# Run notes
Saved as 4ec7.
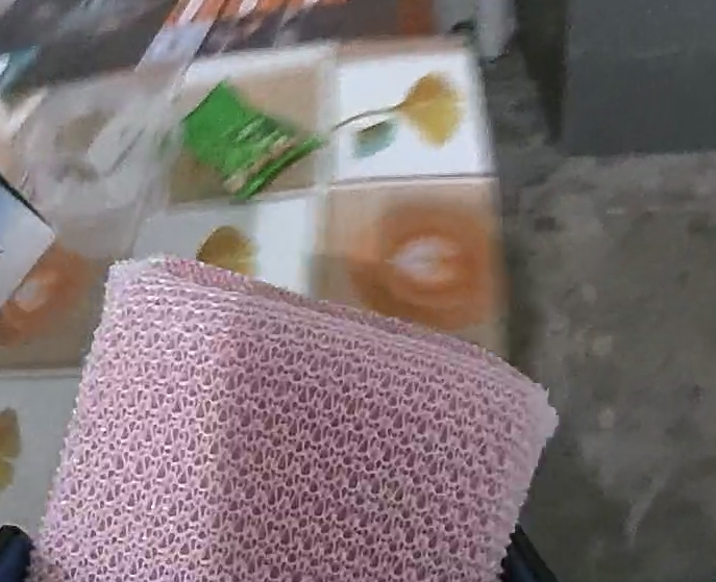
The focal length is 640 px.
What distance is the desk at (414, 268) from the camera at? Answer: The camera is 30.2 cm from the desk at (414, 268).
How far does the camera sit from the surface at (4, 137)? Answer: It's about 41.1 cm away.
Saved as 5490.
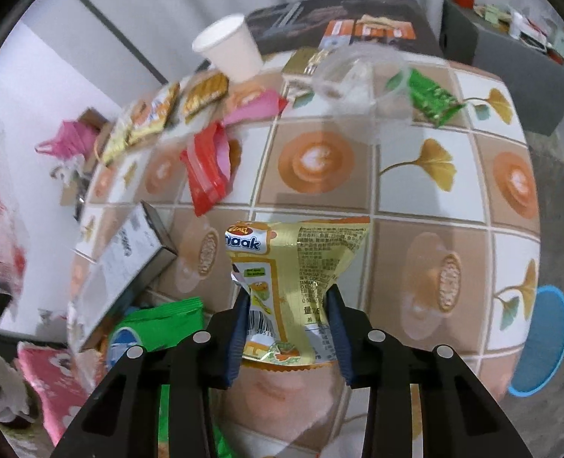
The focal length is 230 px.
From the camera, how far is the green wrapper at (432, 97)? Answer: The green wrapper at (432, 97) sits about 16.9 cm away.
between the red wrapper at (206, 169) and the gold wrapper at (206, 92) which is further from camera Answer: The more distant is the gold wrapper.
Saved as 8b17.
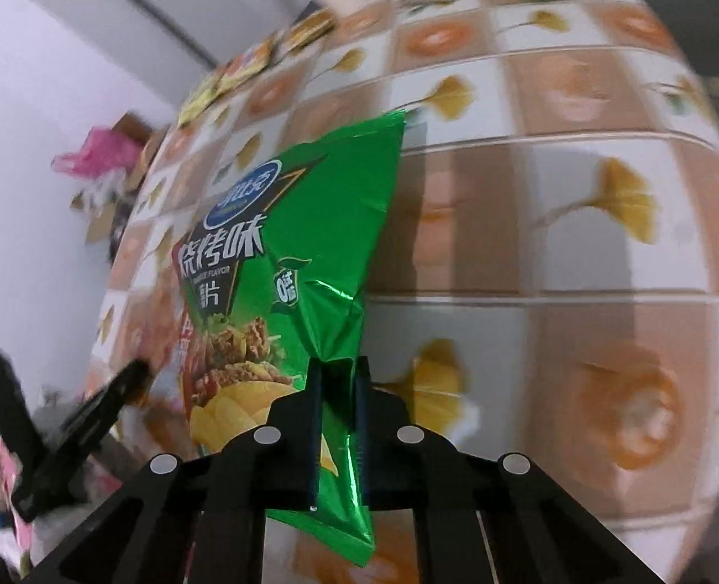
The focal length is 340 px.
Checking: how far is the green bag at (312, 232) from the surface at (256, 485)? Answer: My estimate is 10.0 cm.
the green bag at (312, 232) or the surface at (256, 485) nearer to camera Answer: The surface at (256, 485) is nearer the lens.
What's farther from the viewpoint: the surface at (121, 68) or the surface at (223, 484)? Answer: the surface at (121, 68)
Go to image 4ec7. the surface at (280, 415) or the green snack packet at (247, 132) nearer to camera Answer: The surface at (280, 415) is the nearer one.
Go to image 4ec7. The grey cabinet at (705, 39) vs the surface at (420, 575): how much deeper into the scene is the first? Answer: Roughly 71.6 cm farther from the camera.
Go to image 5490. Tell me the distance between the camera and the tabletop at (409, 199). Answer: About 16.8 cm.
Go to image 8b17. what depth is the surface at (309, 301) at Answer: Estimated at 12.5 cm.
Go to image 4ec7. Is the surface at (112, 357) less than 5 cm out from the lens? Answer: no
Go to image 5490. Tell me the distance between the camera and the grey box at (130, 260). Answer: 20.6 cm.
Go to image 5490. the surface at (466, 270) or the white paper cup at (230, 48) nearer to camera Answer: It looks like the surface at (466, 270) is nearer.
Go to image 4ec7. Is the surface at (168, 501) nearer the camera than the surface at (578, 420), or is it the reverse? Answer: Pretty sure it's the surface at (168, 501).
